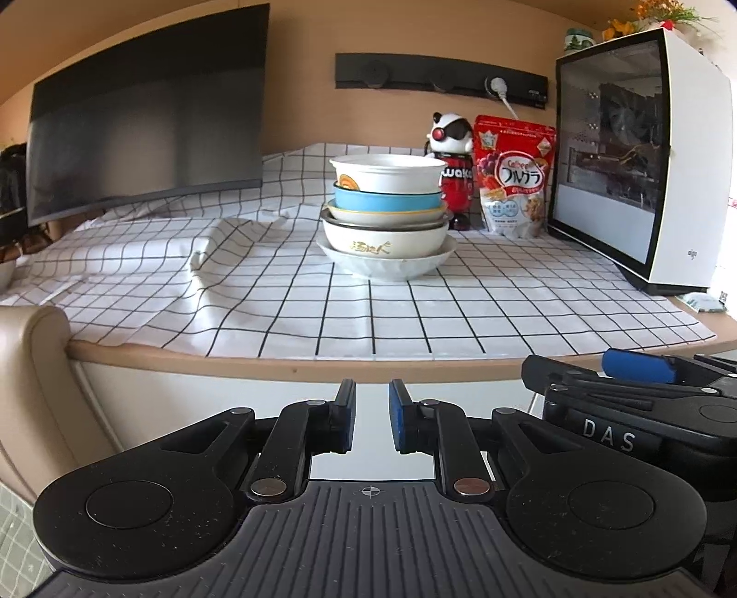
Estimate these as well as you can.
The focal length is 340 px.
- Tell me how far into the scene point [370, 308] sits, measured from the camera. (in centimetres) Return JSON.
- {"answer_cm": 36.0}
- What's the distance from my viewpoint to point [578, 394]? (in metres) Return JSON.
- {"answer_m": 0.120}
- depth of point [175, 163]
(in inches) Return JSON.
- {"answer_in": 23.7}
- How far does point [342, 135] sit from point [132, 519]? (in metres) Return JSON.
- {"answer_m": 0.788}
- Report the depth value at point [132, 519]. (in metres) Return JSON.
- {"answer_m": 0.042}
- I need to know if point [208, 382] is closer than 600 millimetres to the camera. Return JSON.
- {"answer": true}
